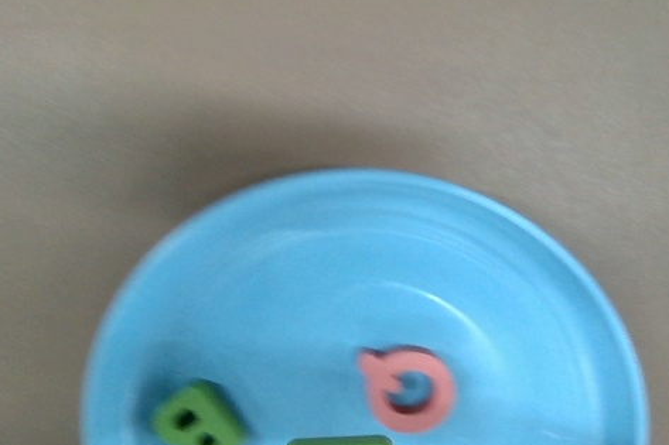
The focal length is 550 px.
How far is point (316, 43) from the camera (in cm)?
18.4
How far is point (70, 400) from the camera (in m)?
0.216
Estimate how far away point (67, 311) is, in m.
0.208
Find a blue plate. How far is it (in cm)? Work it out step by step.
Location: (309, 269)
Edges: (89, 363), (639, 371)
Size in pixels = √((639 - 89)² + (371 - 363)²) = 550 px
Real size ≈ 18.6 cm
Depth = focal length · real size / size in pixels = 550 · 18.6 / 550 = 18.6 cm
